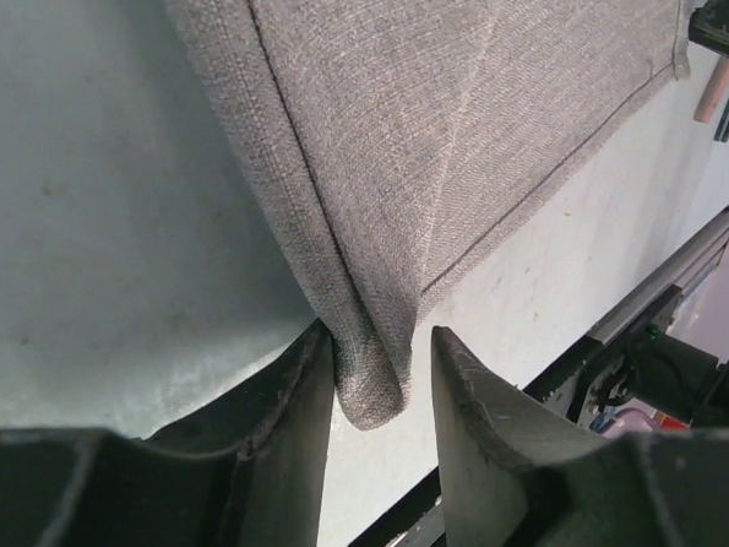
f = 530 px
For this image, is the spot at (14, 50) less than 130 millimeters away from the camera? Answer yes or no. yes
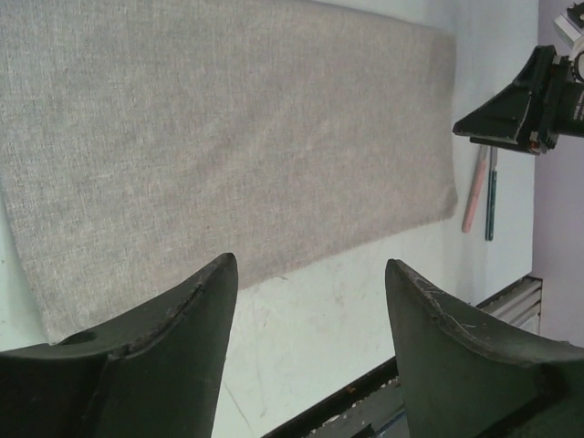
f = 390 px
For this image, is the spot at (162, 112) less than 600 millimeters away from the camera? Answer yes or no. yes
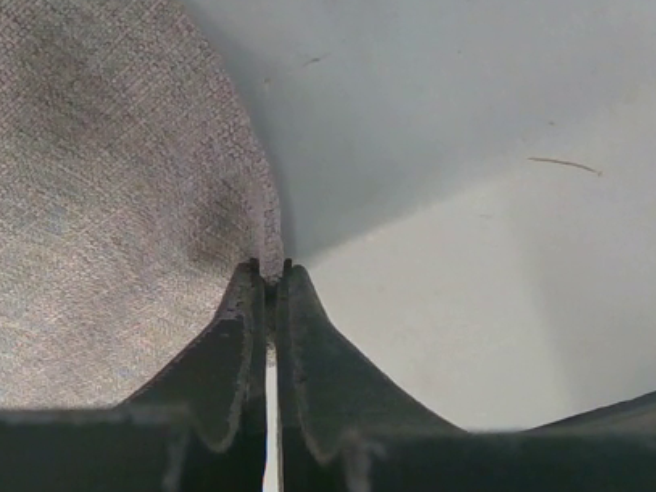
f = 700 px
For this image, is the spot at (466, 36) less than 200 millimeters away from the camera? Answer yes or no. yes
